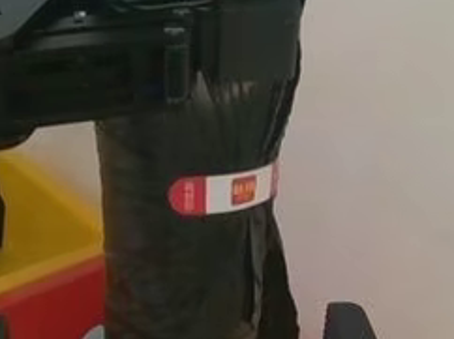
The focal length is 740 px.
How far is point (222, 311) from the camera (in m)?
0.199
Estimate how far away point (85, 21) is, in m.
0.158
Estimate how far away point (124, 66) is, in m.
0.156
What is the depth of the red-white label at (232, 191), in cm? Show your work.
True size ≈ 2.9 cm
Endpoints: (169, 201), (277, 184)
Size in pixels = √((277 − 169)² + (201 − 184)²) = 109 px
Depth = focal length × true size / size in pixels = 740 × 2.9 / 109 = 19.7 cm
